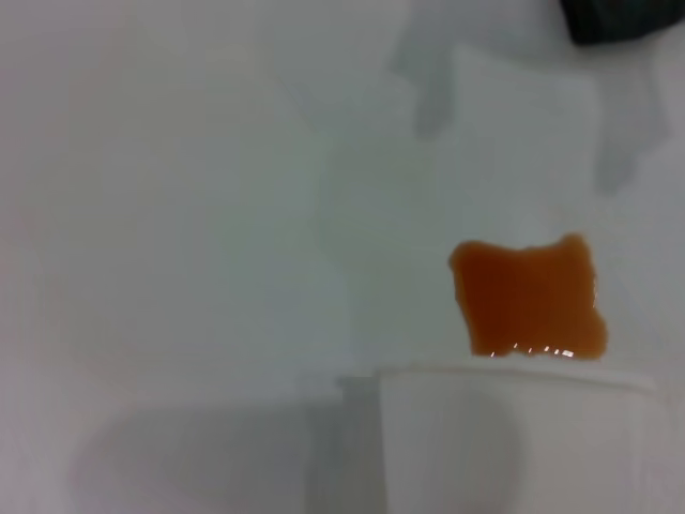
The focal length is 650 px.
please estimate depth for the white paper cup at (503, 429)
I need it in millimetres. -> About 215 millimetres from the camera.
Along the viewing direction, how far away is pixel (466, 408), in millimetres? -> Maybe 217 millimetres.
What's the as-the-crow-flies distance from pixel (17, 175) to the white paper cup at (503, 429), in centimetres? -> Approximately 20.1 centimetres.
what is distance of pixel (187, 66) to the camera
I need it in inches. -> Roughly 10.6 inches.
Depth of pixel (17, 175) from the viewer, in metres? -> Pixel (17, 175) sits about 0.253 metres away.
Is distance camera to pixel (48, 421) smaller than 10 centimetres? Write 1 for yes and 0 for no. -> 0
